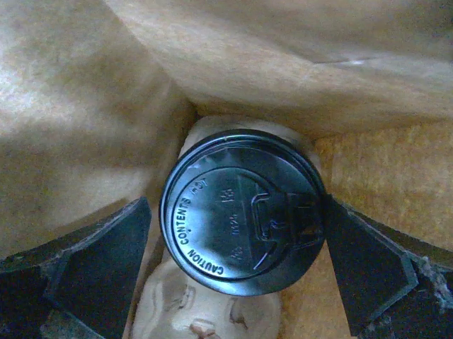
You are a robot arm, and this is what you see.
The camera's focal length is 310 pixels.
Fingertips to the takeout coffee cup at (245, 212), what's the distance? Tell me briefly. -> Something like 1.5 centimeters.
